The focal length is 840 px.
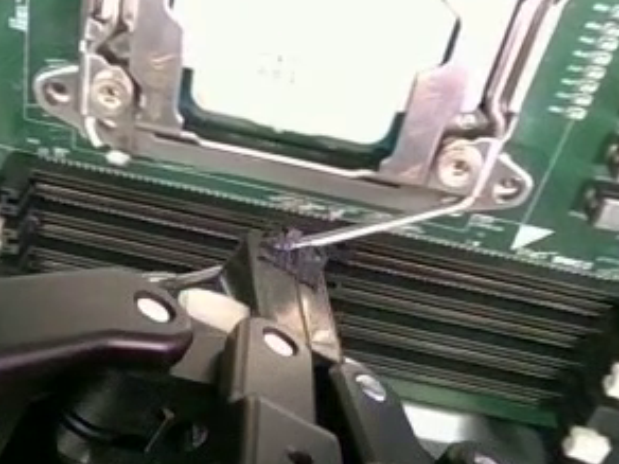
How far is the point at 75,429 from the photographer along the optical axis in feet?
0.343

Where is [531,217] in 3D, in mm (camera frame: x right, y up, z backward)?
(46, 3, -183)

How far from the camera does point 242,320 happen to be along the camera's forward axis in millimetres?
123

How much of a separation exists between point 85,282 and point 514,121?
0.309 feet

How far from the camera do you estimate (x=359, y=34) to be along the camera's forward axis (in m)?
0.156

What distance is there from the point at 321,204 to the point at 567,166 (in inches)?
1.94

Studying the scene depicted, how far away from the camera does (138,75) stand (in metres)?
0.162

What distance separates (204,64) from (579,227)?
0.085 meters

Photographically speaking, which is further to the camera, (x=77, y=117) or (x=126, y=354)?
(x=77, y=117)

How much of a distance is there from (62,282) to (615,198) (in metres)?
0.113

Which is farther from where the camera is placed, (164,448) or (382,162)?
(382,162)

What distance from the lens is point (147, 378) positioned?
0.107 meters

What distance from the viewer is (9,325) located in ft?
0.304

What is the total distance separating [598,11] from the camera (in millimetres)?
160

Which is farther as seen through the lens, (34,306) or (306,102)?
(306,102)

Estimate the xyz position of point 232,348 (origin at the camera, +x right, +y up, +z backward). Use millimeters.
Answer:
(-11, -16, -116)

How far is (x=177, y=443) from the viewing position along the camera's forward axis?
110 millimetres
